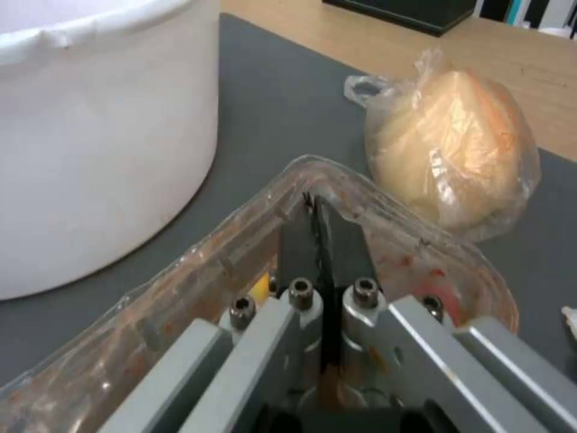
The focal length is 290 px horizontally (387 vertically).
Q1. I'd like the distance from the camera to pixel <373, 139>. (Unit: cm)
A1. ~17.4cm

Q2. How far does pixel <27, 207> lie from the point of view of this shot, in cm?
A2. ~11.5cm

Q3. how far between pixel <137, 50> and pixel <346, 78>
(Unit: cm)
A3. ~21.9cm

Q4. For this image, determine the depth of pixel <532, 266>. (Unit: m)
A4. ~0.151m

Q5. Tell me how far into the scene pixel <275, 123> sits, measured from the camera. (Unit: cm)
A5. ~24.0cm

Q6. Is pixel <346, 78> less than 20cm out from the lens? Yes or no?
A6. no

